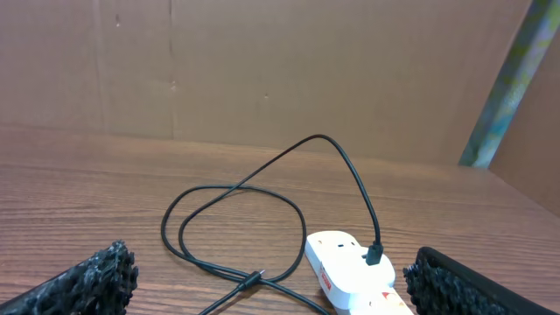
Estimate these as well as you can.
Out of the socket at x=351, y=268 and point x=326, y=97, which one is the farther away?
Of the socket at x=351, y=268 and point x=326, y=97, the one sitting further away is point x=326, y=97.
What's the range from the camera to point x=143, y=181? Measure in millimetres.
The z-distance from the camera to point x=143, y=181 is 455 mm.
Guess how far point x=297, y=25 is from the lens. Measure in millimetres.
Point x=297, y=25 appears at a camera distance of 539 mm.
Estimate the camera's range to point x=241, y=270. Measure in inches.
The range from the camera to point x=241, y=270 is 12 in.
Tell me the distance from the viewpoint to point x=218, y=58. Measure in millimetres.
In camera coordinates, point x=218, y=58 has a depth of 558 mm.
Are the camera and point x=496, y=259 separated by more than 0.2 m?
Yep
